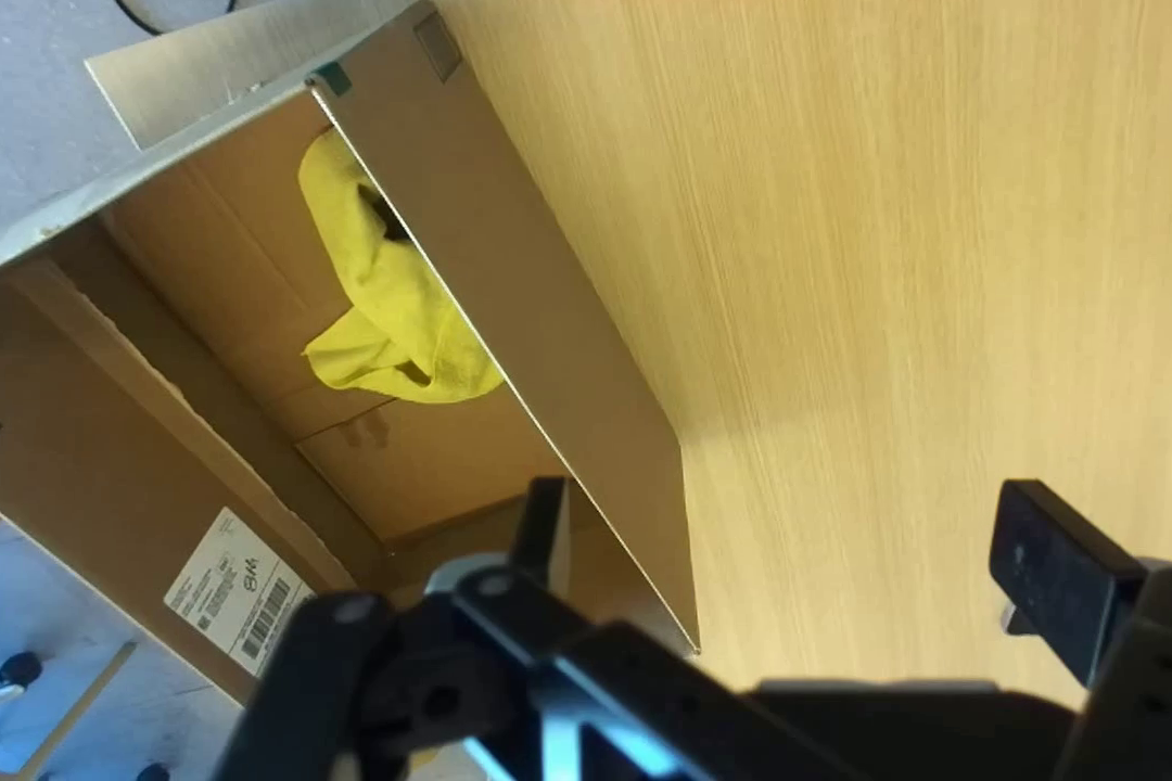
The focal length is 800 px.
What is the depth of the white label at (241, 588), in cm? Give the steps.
Physical span ≈ 9.5 cm
Endpoints: (203, 635), (273, 551)
Span in the image = √((273 − 203)² + (635 − 551)²) = 109 px
Depth = focal length × physical span ÷ span in the image = 800 × 9.5 ÷ 109 = 69.7 cm
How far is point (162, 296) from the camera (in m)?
0.71
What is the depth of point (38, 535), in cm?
53.5
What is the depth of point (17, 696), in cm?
226.4
